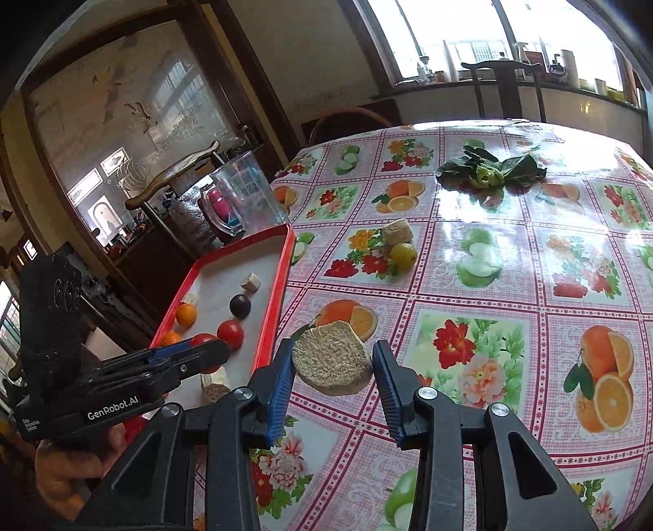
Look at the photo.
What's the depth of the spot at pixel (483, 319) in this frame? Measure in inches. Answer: It's 7.0 in away.
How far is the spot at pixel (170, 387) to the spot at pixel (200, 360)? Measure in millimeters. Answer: Roughly 32 mm.
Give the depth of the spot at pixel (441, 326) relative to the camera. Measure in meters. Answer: I'd estimate 0.189 m.
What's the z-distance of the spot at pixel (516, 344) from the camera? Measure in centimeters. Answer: Estimated at 14.9 cm.
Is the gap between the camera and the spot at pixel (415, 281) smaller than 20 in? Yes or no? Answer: Yes
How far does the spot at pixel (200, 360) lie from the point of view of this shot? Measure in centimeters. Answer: Looks like 14.3 cm.
